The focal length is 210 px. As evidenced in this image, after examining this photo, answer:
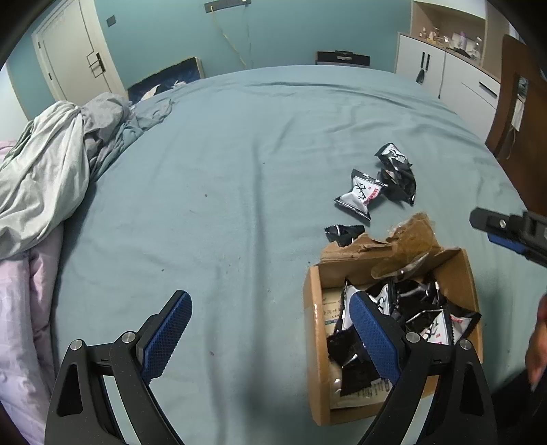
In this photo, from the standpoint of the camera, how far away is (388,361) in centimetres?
6.2

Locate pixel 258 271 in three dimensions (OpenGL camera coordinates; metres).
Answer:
(-0.015, -0.044, -0.238)

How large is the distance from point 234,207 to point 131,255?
17.3 centimetres

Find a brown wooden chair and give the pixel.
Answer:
[512,113]

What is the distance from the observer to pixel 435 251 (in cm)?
16.0

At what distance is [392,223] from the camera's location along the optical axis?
0.836 ft

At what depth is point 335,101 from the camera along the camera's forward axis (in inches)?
17.61

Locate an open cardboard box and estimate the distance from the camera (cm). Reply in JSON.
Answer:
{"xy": [314, 345], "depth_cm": 13.4}

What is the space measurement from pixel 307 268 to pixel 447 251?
6.24 inches

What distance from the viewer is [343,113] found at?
1.337ft

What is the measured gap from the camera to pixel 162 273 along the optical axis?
246 mm

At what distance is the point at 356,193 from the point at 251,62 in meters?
1.618

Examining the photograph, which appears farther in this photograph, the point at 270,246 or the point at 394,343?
the point at 270,246

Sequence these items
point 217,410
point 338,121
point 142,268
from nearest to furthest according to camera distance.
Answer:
point 217,410
point 142,268
point 338,121

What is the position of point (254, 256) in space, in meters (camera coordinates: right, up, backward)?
(-0.020, -0.027, -0.248)

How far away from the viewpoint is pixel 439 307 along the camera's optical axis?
14.0 centimetres

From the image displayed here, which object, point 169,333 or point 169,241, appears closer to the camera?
point 169,333

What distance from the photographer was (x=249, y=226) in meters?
0.271

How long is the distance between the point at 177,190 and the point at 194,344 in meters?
0.242
